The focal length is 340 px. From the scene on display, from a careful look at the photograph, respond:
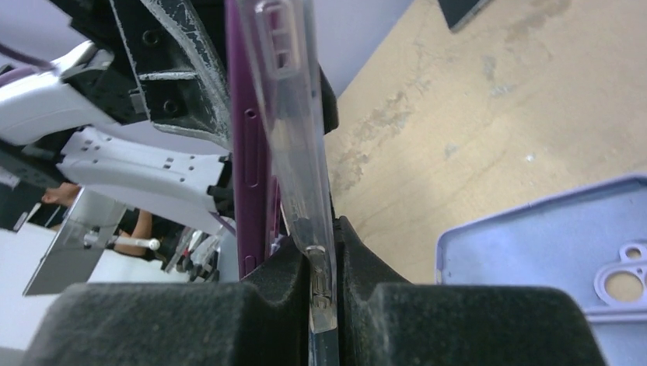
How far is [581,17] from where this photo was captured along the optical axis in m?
0.271

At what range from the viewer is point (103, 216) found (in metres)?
1.151

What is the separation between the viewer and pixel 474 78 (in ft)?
1.141

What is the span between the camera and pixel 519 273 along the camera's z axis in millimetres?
222

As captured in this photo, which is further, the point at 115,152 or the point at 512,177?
the point at 115,152

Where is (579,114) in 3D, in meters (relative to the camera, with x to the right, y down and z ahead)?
(0.184, -0.049, 0.238)

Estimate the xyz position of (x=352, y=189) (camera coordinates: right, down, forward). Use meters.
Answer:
(0.040, 0.010, 0.461)

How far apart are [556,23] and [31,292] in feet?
4.679

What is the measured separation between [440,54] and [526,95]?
16.6 centimetres

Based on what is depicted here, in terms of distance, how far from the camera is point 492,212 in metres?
0.263

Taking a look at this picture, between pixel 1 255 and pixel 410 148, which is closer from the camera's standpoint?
pixel 410 148

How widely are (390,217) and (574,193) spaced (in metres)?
0.181

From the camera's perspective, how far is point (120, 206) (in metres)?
1.174

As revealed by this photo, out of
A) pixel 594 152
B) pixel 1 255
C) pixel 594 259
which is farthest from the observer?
pixel 1 255

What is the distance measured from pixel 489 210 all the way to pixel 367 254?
20.6cm

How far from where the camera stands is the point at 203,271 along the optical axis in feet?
2.932

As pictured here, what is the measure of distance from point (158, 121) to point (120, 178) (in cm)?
32.7

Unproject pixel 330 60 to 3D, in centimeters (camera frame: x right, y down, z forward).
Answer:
(1.3, -23.2, 64.0)

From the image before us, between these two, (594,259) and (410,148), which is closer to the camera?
(594,259)

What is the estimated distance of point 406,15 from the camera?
0.555 m

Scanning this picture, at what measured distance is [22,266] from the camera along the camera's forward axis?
1.842 metres

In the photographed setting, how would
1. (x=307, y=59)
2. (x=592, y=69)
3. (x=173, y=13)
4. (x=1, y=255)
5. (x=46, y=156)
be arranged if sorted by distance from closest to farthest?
(x=307, y=59) < (x=173, y=13) < (x=592, y=69) < (x=46, y=156) < (x=1, y=255)

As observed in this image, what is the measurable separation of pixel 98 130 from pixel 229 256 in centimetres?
41.4
